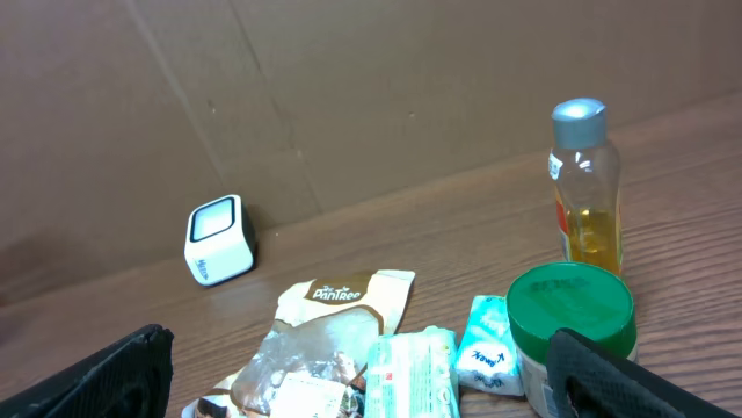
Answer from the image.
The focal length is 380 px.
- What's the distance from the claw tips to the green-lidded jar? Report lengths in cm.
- 16.6 cm
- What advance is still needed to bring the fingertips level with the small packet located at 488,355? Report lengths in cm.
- 12.5 cm
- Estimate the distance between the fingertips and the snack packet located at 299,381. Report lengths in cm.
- 22.4 cm
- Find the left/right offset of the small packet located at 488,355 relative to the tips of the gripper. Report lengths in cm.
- 8.4 cm right
